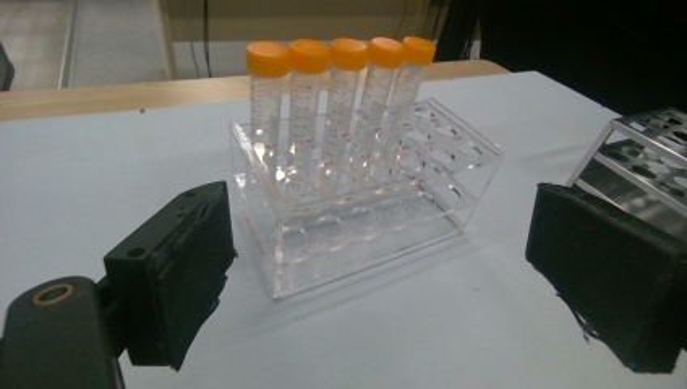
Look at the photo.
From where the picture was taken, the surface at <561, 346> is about 8.2 inches away.
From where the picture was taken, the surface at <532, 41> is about 48.9 inches away.
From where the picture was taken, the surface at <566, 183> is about 13.5 inches away.
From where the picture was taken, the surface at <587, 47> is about 42.2 inches away.
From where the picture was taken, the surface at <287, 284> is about 8.4 inches away.
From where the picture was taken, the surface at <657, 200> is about 11.6 inches away.
